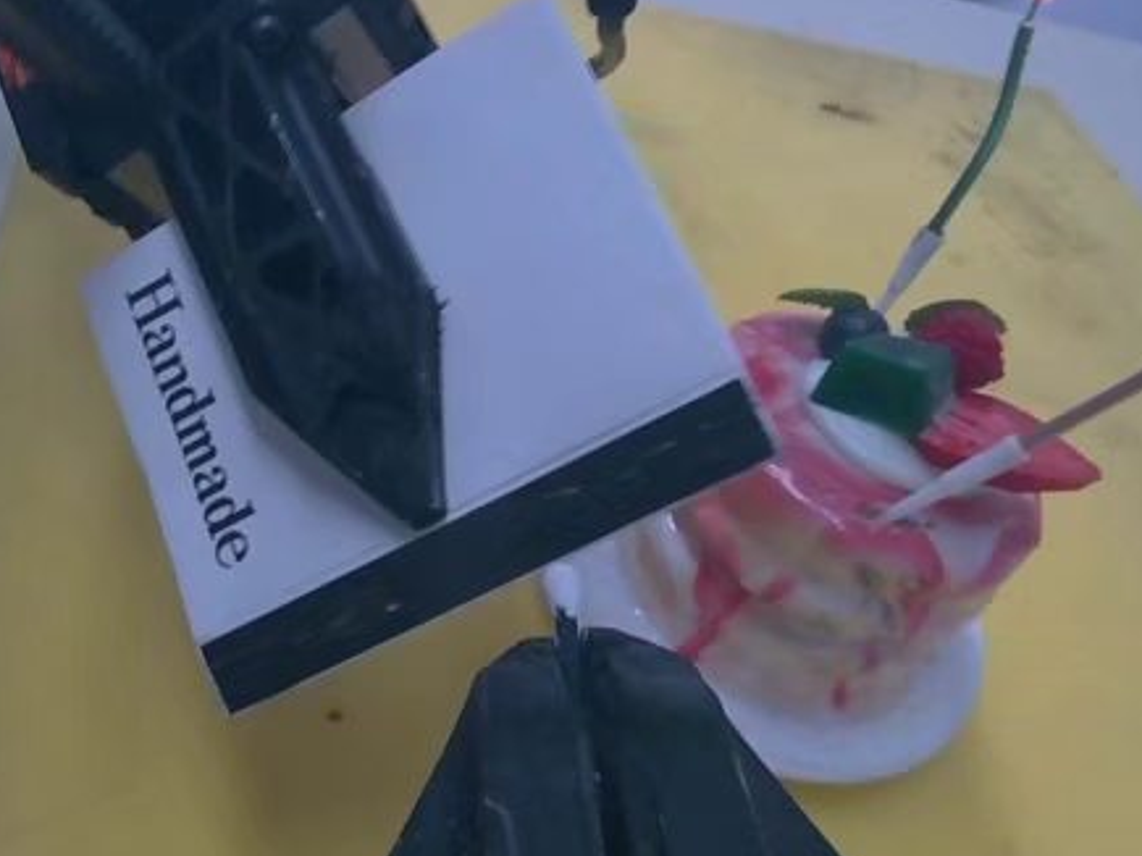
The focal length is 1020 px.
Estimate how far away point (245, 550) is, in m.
0.133
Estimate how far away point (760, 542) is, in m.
0.208
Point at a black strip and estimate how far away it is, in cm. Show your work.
Location: (707, 442)
Endpoints: (216, 681), (756, 416)
Span in pixels = √((756 − 216)² + (681 − 416)²) = 602 px
Physical span ≈ 7.5 cm
Distance = focal length × physical span / span in pixels = 1020 × 7.5 / 602 = 12.7 cm
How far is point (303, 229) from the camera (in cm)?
12.2
